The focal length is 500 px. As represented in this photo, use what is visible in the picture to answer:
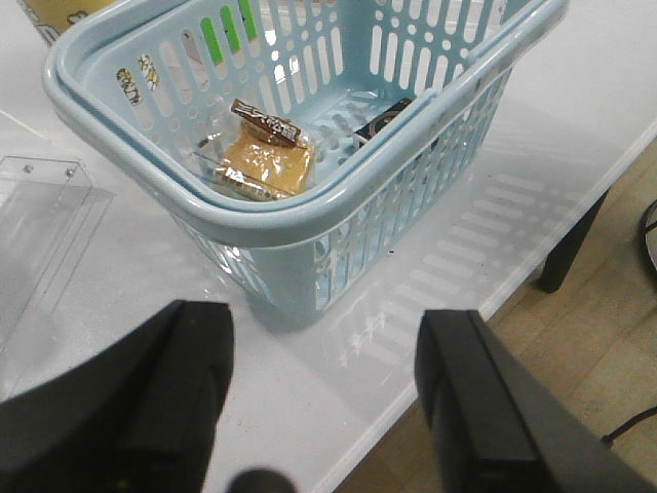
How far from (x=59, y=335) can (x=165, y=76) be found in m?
0.22

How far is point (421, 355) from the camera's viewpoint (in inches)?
4.34

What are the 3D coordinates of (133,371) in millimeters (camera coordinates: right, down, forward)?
(-32, 24, 83)

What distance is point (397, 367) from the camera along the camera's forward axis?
1.229 ft

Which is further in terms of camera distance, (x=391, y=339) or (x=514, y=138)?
(x=514, y=138)

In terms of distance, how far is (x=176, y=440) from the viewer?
76 millimetres

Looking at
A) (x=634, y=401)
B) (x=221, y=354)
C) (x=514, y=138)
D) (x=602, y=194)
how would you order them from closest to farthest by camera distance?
1. (x=221, y=354)
2. (x=602, y=194)
3. (x=514, y=138)
4. (x=634, y=401)

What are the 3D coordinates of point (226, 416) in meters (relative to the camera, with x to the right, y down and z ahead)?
(-0.074, 0.137, 0.361)

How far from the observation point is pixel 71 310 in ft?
1.38

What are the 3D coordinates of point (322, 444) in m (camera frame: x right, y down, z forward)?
(-0.004, 0.151, 0.347)

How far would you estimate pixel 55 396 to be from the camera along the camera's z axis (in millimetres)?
75

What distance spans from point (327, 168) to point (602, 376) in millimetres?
961

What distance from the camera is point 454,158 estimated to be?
0.43m

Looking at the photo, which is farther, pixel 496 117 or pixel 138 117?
pixel 496 117

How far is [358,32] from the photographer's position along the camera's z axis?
1.652 feet

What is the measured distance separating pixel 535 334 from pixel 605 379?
16.5 centimetres

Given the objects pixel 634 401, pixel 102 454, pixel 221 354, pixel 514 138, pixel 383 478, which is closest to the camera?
pixel 102 454

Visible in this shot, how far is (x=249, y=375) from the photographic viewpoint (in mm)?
378

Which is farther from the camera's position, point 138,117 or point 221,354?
point 138,117

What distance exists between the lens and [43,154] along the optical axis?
0.53 metres

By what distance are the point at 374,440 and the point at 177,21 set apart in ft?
1.08

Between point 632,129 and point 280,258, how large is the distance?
397mm

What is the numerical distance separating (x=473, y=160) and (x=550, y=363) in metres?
0.84
